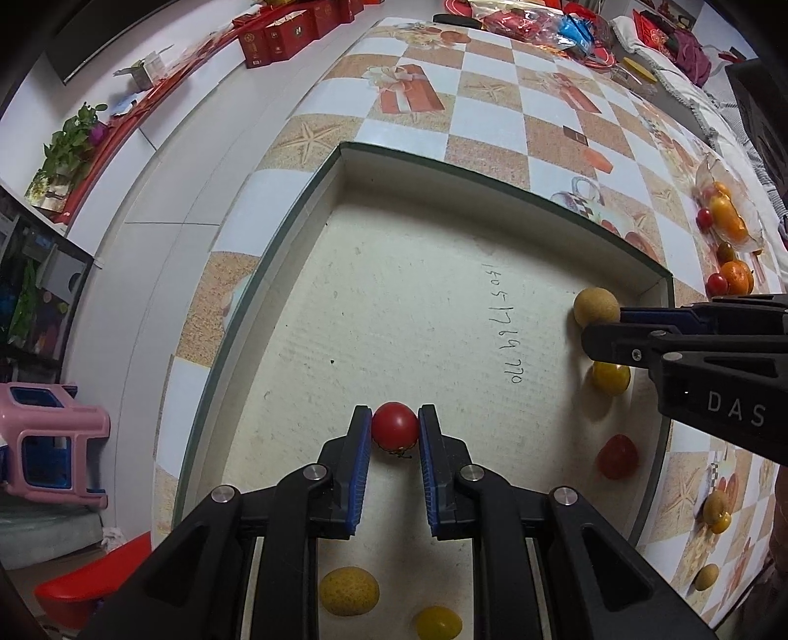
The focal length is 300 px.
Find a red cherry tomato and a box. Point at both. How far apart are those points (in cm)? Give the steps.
Red cherry tomato: at (395, 425), depth ≈ 11.6 cm
Box: at (296, 237), depth ≈ 13.5 cm
Gap across the image ≈ 9.5 cm
Depth gap = 13.5 - 11.6 = 1.9 cm
Straight-line distance = sqrt(gap across the image^2 + depth gap^2) = sqrt(9.5^2 + 1.9^2) = 9.7 cm
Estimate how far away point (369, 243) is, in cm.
15.6
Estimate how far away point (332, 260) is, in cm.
15.3
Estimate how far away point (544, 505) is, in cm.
6.7
